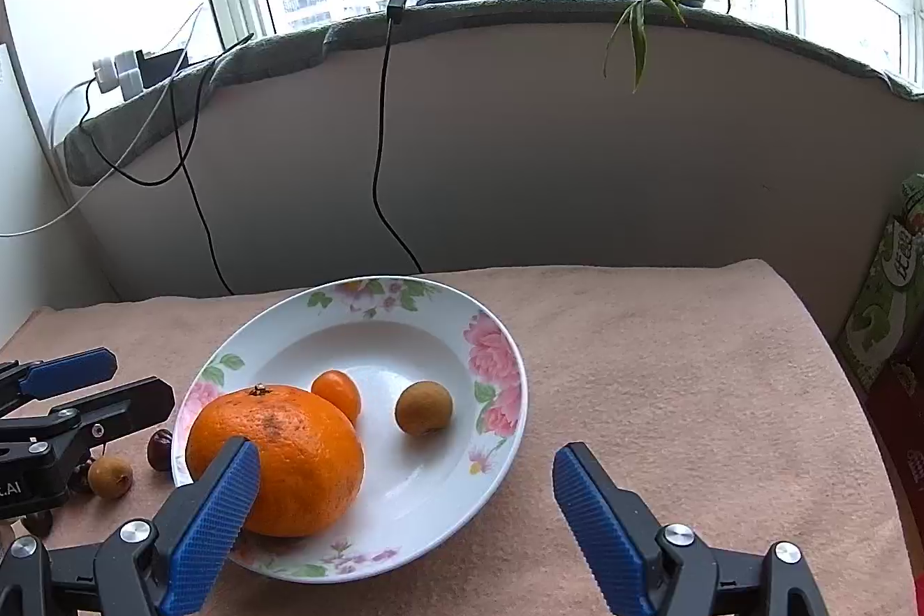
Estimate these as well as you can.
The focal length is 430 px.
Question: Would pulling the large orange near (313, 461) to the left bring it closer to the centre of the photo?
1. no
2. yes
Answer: 1.

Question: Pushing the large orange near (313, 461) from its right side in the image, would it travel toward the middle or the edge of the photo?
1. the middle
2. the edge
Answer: 2.

